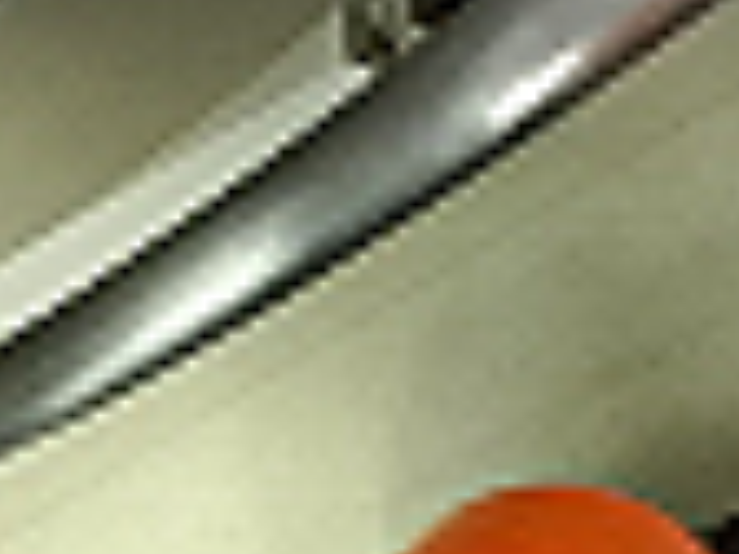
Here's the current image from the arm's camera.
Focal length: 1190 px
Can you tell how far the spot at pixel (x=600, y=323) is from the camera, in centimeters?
89.7 cm.
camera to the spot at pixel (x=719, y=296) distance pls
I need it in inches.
32.8 in.
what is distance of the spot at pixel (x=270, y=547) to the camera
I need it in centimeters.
111.0 cm.
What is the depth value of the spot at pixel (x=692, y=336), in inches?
33.1 in.
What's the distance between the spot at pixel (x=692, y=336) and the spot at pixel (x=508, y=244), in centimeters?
18.5 cm.
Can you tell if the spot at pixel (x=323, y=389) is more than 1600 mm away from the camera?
No.
